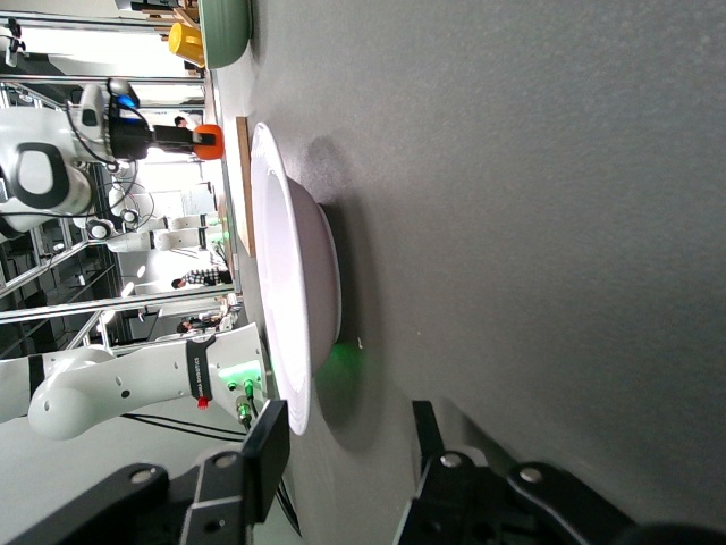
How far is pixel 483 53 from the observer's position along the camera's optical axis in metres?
0.119

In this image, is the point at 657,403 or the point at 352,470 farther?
the point at 352,470

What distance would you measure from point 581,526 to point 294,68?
0.336 m

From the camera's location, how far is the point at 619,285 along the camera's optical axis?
8.7 centimetres

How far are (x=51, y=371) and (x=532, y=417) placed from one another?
86.0cm

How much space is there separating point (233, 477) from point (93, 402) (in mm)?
724

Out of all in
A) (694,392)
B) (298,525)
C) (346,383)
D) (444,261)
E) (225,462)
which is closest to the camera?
(694,392)

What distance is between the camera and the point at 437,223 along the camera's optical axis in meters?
0.153

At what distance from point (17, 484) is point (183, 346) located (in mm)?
409

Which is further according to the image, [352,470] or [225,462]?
[352,470]

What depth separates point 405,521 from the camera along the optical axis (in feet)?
0.281

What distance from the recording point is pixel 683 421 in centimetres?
7.7

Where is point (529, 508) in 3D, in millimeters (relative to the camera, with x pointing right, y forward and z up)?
(37, 100, -53)

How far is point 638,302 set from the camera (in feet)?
0.274

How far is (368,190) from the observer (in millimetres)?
213

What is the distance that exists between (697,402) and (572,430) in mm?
33

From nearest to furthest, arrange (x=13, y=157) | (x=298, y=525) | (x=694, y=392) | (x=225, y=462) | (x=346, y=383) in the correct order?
(x=694, y=392)
(x=225, y=462)
(x=346, y=383)
(x=13, y=157)
(x=298, y=525)

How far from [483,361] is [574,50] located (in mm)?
86

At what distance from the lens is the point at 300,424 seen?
0.897 ft

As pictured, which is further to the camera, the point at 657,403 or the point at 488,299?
the point at 488,299

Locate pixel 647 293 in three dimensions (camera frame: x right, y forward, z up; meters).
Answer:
(0.053, 0.082, -0.004)

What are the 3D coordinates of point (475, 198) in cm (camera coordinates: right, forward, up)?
(3.2, 13.0, 2.2)

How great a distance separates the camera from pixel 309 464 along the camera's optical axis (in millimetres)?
492
